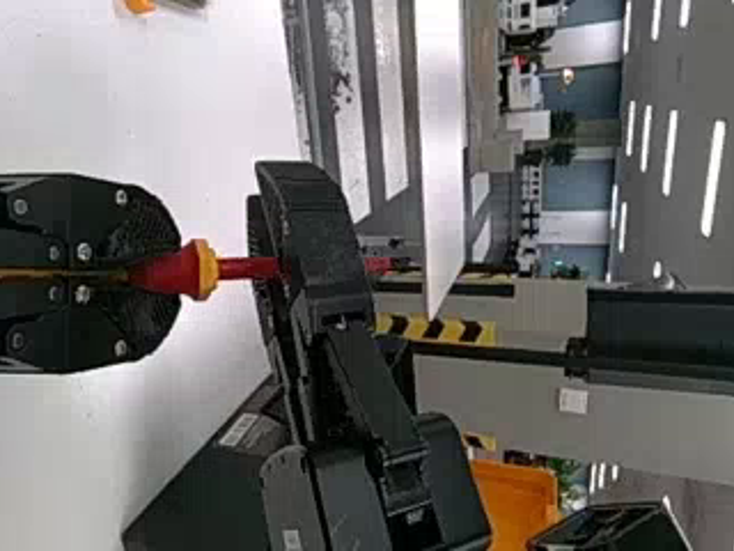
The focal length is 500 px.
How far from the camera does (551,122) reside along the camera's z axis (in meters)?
12.302

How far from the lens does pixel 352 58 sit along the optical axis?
2.728m

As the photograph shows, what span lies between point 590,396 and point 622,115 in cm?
1112.3

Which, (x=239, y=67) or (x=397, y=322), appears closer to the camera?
(x=239, y=67)

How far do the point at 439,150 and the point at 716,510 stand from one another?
582.1 centimetres

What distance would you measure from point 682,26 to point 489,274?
6389 mm

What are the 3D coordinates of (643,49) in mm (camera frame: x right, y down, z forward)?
(5193, -4269, 9610)

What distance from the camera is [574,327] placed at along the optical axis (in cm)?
255.8

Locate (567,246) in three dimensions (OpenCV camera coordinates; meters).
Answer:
(5.021, -0.723, 12.805)

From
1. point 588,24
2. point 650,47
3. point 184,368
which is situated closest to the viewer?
point 184,368

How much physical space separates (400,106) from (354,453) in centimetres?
368.7

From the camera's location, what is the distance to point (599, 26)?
1122.6 centimetres

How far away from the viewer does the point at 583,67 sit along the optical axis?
11.648 meters

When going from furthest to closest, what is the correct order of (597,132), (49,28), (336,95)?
(597,132)
(336,95)
(49,28)

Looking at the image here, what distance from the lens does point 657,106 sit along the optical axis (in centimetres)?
849.6

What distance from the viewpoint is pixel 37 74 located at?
306 millimetres

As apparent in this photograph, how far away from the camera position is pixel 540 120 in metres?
9.771

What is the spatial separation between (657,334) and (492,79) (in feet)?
19.585

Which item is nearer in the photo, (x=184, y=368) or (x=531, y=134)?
(x=184, y=368)

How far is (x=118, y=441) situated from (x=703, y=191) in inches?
274.65

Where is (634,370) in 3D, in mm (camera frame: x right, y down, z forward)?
(788, 282, 1516)

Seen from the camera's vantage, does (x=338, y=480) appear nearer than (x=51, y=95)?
Yes

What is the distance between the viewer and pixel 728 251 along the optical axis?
16.846 ft
